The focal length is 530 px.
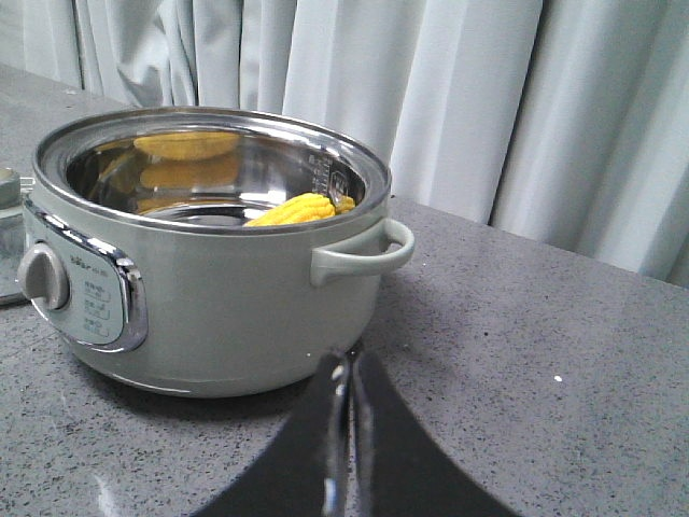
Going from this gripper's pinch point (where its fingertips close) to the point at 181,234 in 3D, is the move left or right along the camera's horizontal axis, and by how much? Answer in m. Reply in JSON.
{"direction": "left", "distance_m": 0.088}

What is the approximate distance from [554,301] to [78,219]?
428 mm

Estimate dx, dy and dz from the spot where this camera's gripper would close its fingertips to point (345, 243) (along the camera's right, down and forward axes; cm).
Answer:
(-0.3, -3.4, 19.4)

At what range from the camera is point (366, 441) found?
81 mm

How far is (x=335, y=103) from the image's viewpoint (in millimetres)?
714

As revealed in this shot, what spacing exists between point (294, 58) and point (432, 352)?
0.475m

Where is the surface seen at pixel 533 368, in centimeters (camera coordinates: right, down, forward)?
(14.7, 9.7, 42.3)

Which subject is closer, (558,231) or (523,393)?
(523,393)

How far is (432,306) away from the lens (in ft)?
1.590

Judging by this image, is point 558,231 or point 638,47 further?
point 558,231

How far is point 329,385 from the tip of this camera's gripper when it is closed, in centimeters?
2.1

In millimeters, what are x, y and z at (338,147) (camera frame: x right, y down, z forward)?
(-9, -86, 453)

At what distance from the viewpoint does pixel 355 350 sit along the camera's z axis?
41.5 centimetres

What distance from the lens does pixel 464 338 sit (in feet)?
1.465

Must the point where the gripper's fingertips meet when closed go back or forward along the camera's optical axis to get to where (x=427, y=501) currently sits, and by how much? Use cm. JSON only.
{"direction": "back", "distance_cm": 5.3}

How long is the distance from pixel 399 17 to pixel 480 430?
1.644 ft

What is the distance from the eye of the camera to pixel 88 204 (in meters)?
0.282

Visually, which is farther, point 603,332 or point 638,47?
point 638,47

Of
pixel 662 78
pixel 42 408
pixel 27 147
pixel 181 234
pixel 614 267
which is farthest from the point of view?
pixel 27 147

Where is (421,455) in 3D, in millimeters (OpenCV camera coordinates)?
(10, 30, 75)

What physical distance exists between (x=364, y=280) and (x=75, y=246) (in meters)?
0.170

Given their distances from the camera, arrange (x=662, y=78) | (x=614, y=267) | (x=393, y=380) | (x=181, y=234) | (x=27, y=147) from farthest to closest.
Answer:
(x=27, y=147) > (x=614, y=267) > (x=662, y=78) > (x=393, y=380) > (x=181, y=234)

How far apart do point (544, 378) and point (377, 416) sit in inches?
14.48

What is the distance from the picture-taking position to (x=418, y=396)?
0.377 metres

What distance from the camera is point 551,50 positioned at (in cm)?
57.3

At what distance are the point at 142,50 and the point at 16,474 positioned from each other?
758 mm

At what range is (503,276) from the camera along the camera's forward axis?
21.85 inches
